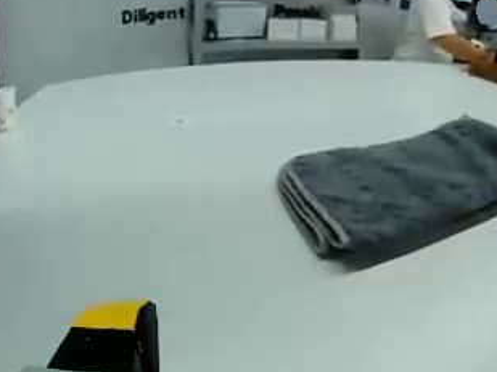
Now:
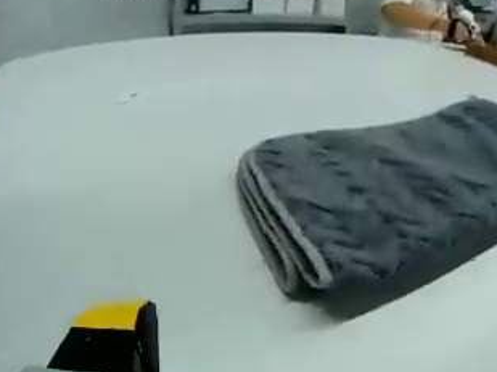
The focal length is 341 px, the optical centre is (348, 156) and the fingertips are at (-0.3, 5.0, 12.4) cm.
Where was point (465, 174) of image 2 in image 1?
[447, 177]
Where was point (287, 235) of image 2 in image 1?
[318, 217]
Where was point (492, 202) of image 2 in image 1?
[467, 195]
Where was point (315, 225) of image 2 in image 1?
[336, 210]
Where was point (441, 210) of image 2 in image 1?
[427, 201]
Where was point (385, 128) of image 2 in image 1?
[388, 144]
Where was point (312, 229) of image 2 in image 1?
[335, 212]
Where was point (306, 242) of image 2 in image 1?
[332, 220]
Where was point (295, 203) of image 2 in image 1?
[322, 197]
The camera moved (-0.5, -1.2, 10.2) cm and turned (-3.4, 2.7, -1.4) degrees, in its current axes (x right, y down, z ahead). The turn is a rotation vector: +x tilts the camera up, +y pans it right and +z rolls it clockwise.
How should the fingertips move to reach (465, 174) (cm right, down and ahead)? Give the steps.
Match in image 1: (447, 177)
Lens distortion: small
Corrected for the turn = (447, 177) rotated by (3.4, -2.7, 1.4) degrees = (429, 159)
Shift in x = 429 - 465 = -36 px
Pixels from centre = 429 - 348 = 81 px
Depth = (focal length * move right - pixels from centre * move ahead) / shift = (341 * (-0.5) - 81 * 10.2) / (-36) = (-170.5 - 826.2) / (-36) = -996.7 / (-36) = 27.7 cm
Right of the camera ≈ 9.9 cm
Down from the camera ≈ 1.6 cm
Offset = (right, down, depth) - fingertips = (9.9, 1.6, 27.7) - (-0.3, 5.0, 12.4) = (10.2, -3.4, 15.3) cm
Between the fingers? no
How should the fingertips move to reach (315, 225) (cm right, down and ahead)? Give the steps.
Match in image 1: (336, 210)
Lens distortion: small
Corrected for the turn = (336, 210) rotated by (3.4, -2.7, 1.4) degrees = (319, 189)
Shift in y = 189 - 225 = -36 px
Pixels from centre = 189 - 156 = 33 px
Depth = (focal length * move down - pixels from centre * move ahead) / shift = (341 * (-1.2) - 33 * 10.2) / (-36) = (-409.2 - 336.6) / (-36) = -745.8 / (-36) = 20.7 cm
Right of the camera = (x - centre x) * depth / focal length = (315 - 348) * 20.7 / 341 = -2.0 cm
Down from the camera = (y - centre y) * depth / focal length = (225 - 156) * 20.7 / 341 = 4.2 cm
Offset = (right, down, depth) - fingertips = (-2.0, 4.2, 20.7) - (-0.3, 5.0, 12.4) = (-1.7, -0.8, 8.3) cm
Between the fingers? no
